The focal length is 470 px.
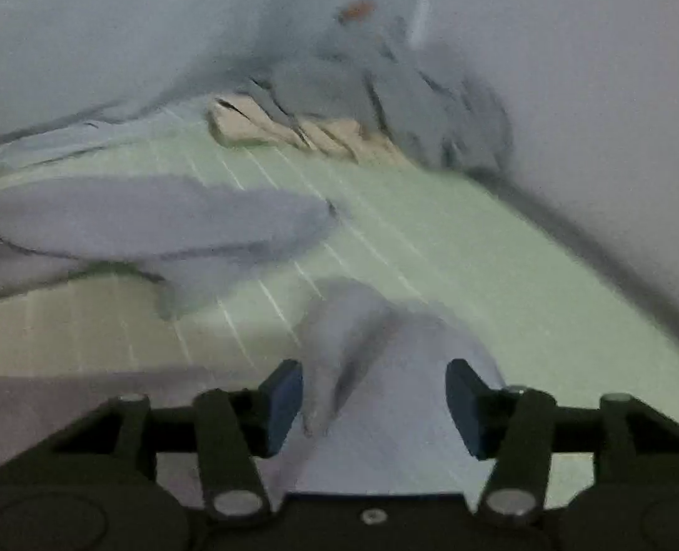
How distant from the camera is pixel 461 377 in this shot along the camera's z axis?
11.6 cm

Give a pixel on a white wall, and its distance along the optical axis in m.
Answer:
(649, 71), 0.402 m

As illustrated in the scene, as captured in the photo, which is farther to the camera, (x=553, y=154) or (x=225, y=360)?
(x=553, y=154)

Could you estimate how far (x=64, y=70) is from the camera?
41.6 centimetres

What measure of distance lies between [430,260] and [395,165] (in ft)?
0.590

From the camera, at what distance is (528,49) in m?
0.540

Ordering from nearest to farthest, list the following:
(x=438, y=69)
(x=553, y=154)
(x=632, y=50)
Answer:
(x=632, y=50) → (x=553, y=154) → (x=438, y=69)

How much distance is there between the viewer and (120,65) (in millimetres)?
456

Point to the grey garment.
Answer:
[392,383]

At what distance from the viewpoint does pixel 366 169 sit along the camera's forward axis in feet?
1.992

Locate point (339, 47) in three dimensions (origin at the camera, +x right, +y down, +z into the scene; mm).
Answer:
(-4, -340, 642)

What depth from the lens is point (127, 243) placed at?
0.433m

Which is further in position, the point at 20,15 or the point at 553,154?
the point at 553,154

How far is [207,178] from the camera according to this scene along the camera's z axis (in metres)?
0.546

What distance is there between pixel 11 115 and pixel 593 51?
0.687m

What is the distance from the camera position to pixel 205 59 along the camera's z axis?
52.1cm

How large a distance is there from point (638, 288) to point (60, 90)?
71.0 cm

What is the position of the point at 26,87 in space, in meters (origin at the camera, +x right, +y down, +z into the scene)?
(-0.350, -0.200, 0.399)

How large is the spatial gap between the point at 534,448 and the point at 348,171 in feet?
1.823
